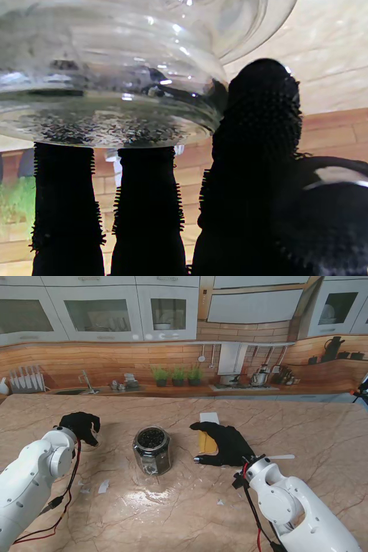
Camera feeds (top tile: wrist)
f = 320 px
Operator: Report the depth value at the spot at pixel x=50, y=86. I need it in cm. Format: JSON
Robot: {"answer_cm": 7}
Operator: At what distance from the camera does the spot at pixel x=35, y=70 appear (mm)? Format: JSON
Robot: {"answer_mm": 67}
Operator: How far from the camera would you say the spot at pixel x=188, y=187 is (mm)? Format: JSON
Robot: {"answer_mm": 463}
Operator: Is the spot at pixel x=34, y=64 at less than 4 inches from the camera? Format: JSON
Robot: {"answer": true}
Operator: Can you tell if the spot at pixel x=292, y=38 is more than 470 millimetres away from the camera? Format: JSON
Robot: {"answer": false}
